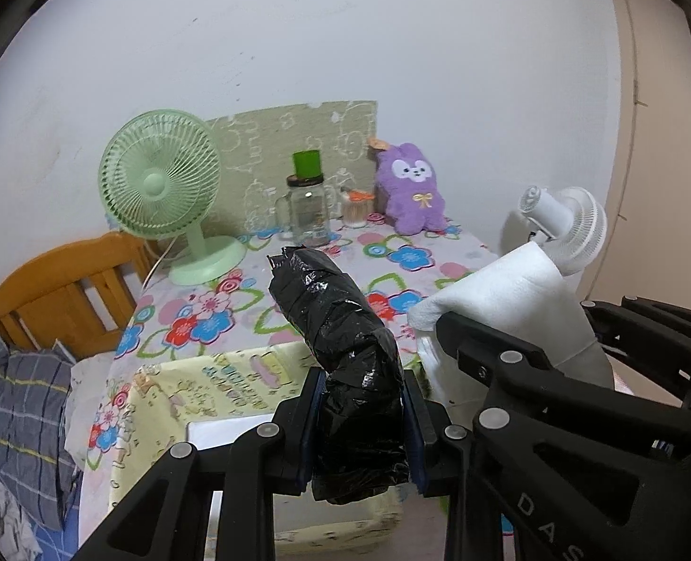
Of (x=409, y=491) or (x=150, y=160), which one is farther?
(x=150, y=160)

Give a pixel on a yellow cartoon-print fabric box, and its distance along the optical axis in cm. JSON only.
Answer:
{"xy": [223, 386], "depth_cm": 22.8}

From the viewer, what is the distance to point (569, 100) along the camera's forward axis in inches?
24.41

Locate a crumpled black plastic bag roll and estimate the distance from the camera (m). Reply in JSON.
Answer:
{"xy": [341, 344], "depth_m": 0.092}

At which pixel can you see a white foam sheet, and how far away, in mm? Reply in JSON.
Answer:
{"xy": [512, 301], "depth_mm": 95}

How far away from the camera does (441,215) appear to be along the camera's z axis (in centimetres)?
60.5

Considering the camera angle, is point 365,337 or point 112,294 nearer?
point 365,337

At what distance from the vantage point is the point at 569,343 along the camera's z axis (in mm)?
80

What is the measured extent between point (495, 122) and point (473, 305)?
31.33 inches

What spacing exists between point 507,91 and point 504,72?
0.193 feet

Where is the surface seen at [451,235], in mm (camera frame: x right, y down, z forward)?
(227, -99, 596)

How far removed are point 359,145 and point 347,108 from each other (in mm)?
93

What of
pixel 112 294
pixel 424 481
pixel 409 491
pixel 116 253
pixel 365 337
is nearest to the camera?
pixel 424 481

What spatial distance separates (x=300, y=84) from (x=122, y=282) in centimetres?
64.9

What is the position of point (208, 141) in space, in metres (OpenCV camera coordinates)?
(-0.206, -0.211, 0.367)

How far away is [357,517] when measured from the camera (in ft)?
0.567

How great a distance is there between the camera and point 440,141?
65.5cm

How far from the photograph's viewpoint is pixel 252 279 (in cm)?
49.6

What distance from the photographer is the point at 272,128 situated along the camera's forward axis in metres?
0.556

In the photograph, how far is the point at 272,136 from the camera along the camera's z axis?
1.858 feet
